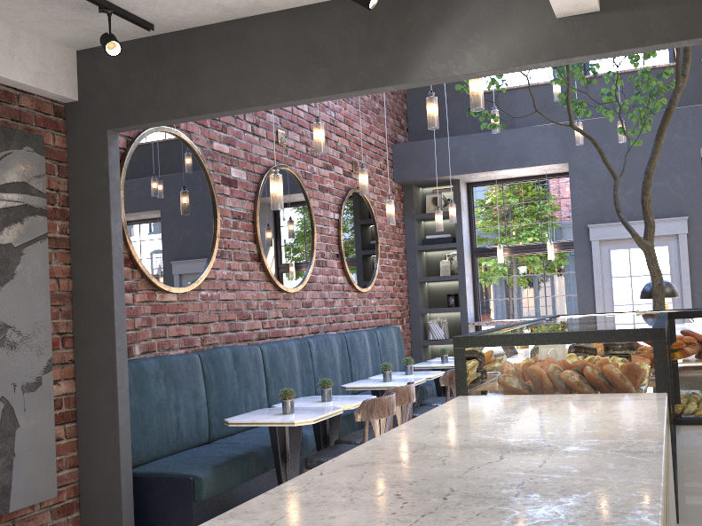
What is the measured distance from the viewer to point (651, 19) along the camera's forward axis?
139 inches

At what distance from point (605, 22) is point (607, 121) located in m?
6.01

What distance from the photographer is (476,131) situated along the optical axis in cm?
1066

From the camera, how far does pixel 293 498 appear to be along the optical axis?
3.28 feet

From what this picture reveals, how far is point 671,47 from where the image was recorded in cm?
356

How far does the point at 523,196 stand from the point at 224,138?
5.17 meters

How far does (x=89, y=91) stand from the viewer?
4725 mm

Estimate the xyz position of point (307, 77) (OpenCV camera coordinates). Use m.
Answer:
(-0.23, -0.98, 4.18)

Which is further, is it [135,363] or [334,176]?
[334,176]

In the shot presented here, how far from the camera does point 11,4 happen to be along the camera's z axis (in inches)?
160

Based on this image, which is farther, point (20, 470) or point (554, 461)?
point (20, 470)

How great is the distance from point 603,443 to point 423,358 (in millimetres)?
9322

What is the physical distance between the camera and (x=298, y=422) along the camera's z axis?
4585 millimetres

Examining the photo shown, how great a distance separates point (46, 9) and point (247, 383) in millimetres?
3081

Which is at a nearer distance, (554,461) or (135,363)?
(554,461)

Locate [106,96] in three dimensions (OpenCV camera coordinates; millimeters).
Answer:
(-1424, -972, 4676)

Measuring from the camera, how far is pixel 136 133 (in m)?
5.40

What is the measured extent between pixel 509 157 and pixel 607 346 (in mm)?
8140

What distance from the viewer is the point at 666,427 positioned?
4.39ft

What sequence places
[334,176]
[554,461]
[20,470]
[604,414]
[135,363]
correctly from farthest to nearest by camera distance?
[334,176]
[135,363]
[20,470]
[604,414]
[554,461]

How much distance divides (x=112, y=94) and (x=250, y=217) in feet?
7.35

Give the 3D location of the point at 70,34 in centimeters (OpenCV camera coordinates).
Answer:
(-156, -128, 449)

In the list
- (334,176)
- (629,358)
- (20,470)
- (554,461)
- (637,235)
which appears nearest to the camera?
(554,461)
